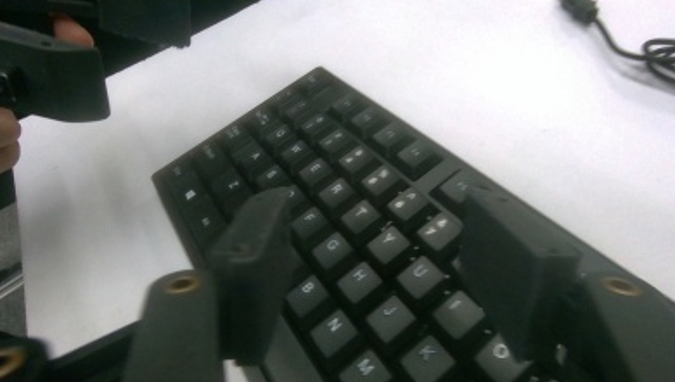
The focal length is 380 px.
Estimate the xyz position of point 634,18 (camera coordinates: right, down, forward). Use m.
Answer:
(0.192, -0.112, 0.239)

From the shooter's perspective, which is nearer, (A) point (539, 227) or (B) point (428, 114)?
(A) point (539, 227)

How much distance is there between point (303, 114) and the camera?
8.61 inches

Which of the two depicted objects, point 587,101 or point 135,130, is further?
point 135,130

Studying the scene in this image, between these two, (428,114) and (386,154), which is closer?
(386,154)

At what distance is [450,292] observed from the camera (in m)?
0.14

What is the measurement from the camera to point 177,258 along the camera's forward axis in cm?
20.1

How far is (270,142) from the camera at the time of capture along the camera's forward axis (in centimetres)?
21.0

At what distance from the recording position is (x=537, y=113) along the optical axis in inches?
8.19

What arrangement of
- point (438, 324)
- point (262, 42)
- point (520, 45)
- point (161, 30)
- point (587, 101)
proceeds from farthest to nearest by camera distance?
point (262, 42) → point (520, 45) → point (587, 101) → point (161, 30) → point (438, 324)

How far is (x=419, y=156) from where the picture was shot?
0.18 metres

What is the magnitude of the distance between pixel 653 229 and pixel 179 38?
0.22 m

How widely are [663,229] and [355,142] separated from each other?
139mm

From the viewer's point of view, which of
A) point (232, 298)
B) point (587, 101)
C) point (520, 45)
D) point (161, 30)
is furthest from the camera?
point (520, 45)

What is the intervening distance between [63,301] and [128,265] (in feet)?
0.12

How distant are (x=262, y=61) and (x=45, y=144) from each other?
18.4 cm

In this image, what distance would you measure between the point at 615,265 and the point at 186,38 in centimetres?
19.2

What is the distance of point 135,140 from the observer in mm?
276

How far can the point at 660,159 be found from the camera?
17.4 centimetres

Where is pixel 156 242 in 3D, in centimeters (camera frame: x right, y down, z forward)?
(-10.1, 2.9, 21.1)

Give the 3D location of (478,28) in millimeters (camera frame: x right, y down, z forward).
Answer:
(102, -118, 269)

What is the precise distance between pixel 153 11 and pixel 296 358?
0.16 m

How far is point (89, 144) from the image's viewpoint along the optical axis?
0.941 ft
